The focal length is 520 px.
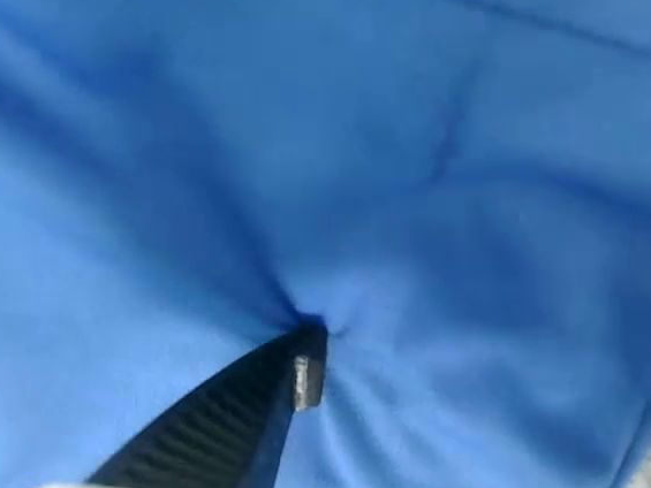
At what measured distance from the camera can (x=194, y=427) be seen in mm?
93

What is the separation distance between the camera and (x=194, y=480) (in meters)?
0.083

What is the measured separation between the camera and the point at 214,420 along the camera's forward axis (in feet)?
0.312

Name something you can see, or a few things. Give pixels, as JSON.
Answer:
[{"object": "blue shirt", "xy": [485, 147]}]

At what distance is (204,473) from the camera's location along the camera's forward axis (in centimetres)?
8.5
